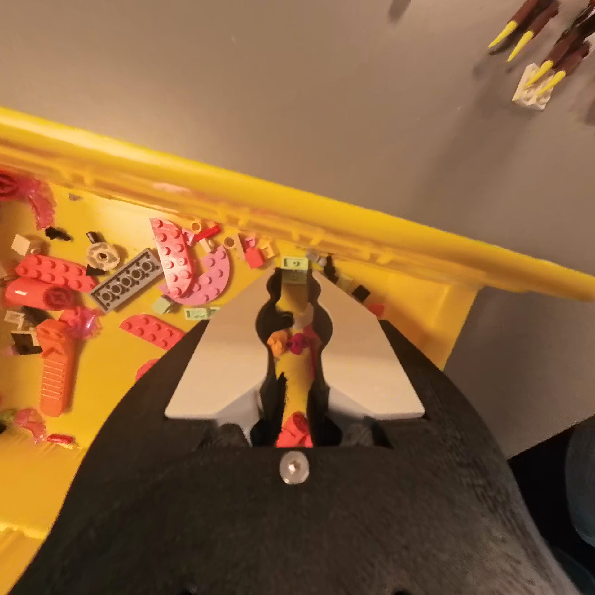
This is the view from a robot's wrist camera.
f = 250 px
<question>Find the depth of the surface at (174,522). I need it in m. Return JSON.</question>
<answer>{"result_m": 0.043}</answer>
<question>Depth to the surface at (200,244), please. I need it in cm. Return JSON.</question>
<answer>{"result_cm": 14.8}</answer>
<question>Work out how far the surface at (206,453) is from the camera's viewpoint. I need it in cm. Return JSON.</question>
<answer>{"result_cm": 5.2}</answer>
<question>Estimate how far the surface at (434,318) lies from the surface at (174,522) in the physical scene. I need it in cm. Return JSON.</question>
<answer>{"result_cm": 16.3}</answer>
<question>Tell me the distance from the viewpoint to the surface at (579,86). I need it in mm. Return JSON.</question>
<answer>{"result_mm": 132}</answer>
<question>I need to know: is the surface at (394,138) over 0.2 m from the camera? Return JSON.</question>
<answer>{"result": false}</answer>
